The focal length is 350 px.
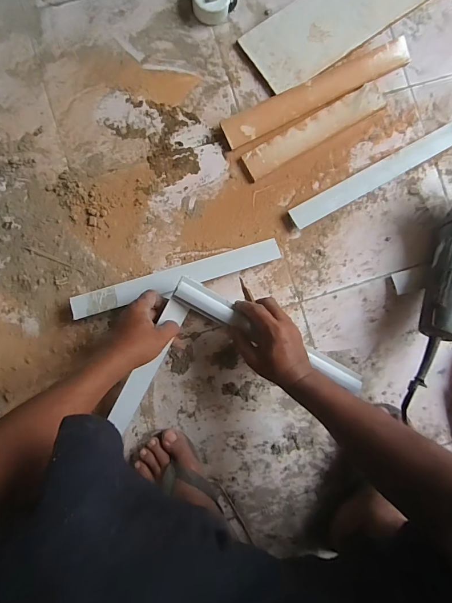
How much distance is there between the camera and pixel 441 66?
2.054 feet

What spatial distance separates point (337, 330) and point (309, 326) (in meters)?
0.05

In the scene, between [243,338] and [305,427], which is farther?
[305,427]

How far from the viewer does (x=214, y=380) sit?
0.57m

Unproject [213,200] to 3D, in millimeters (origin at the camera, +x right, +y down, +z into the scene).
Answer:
(-22, -172, 590)

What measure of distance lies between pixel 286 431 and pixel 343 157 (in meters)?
0.48

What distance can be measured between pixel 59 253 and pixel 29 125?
0.725 feet

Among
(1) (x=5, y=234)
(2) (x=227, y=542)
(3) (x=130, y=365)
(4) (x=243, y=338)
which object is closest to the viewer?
(2) (x=227, y=542)

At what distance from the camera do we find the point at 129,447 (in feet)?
1.83

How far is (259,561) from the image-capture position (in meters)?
0.35

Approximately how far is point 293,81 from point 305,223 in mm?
244

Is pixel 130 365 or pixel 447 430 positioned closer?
pixel 130 365

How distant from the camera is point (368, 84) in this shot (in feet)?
1.99

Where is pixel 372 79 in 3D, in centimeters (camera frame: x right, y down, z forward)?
(25.3, -38.4, 60.5)

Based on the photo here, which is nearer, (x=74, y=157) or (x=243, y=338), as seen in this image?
(x=243, y=338)

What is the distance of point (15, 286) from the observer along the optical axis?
563 mm

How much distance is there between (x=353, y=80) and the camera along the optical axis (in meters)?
0.60

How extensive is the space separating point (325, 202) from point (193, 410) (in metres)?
0.41

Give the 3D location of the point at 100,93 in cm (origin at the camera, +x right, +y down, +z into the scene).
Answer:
(-21.2, -35.1, 58.5)

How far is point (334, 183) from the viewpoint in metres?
0.60

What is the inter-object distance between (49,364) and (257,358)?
34.3 cm

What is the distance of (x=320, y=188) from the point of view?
603 mm

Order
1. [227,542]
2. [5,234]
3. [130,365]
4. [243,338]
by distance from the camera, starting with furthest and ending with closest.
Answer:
1. [5,234]
2. [243,338]
3. [130,365]
4. [227,542]
